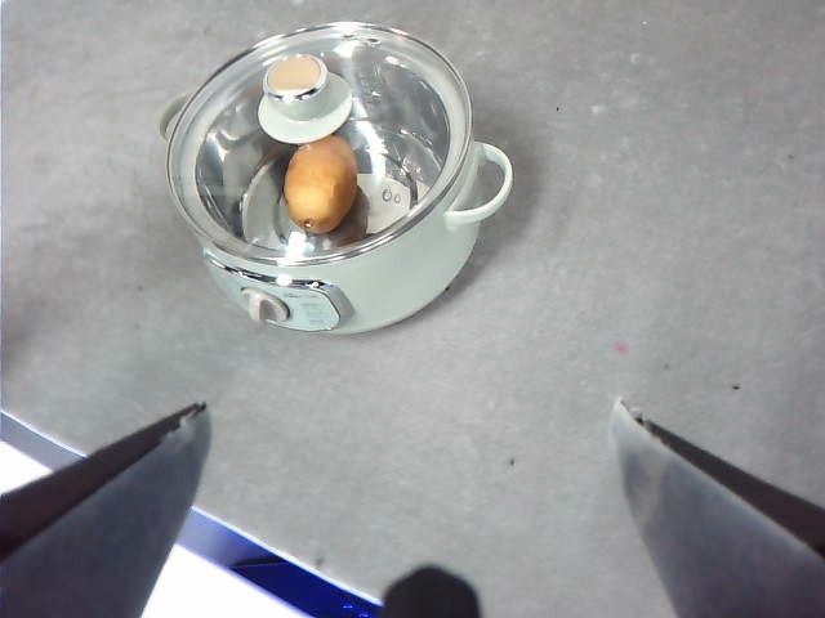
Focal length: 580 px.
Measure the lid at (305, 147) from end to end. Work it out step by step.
Real span ≈ 23.1 cm
Edge pixels: (169, 180), (470, 109)
Span in pixels = √((470 − 169)² + (180 − 109)²) = 309 px
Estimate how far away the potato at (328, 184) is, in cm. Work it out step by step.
Real span ≈ 5.9 cm
Edge pixels: (285, 184), (356, 184)
Span in pixels = 356 − 285 = 71 px
Distance = focal length × real span / span in pixels = 580 × 5.9 / 71 = 48.2 cm
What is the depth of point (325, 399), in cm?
49.6
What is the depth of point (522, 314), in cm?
51.1
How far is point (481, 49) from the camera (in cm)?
66.2
